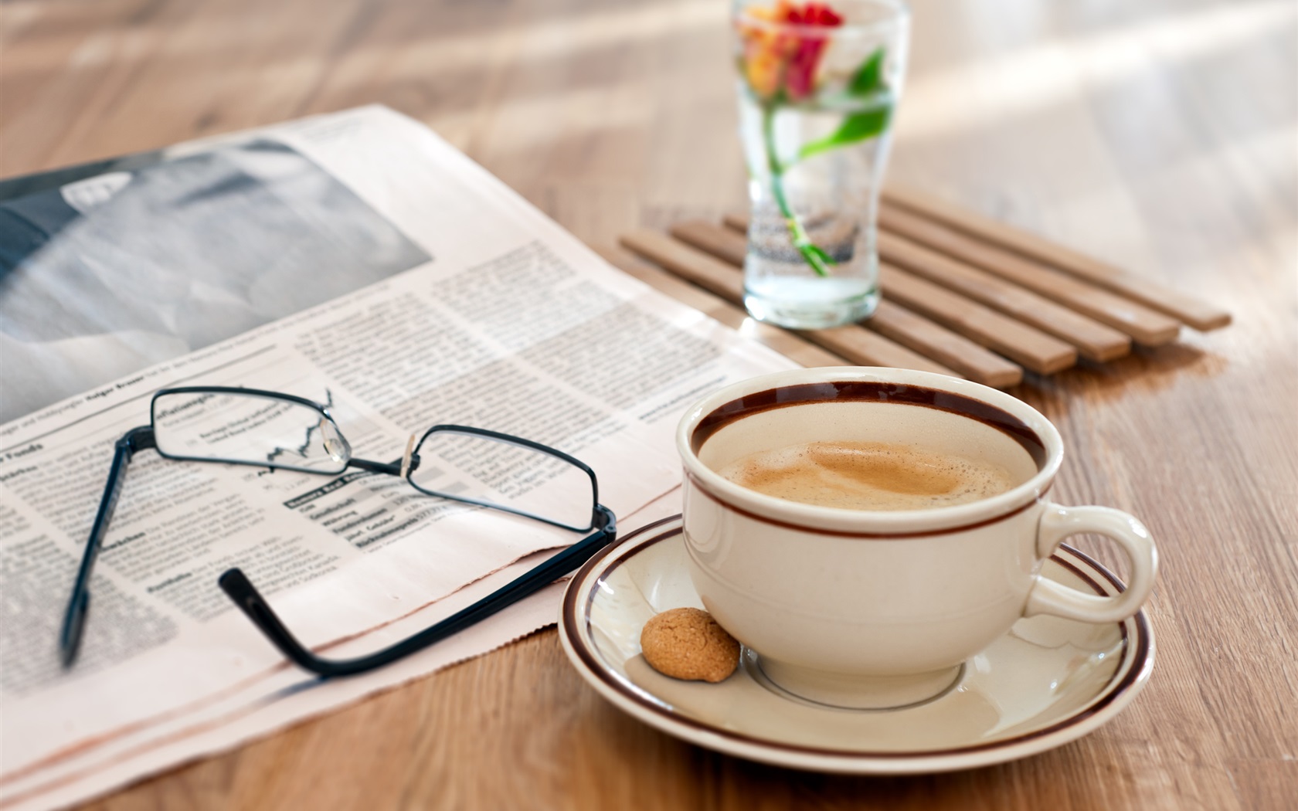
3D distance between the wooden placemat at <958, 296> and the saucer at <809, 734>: 331 mm
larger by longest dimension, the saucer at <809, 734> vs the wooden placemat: the wooden placemat
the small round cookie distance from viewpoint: 455 mm
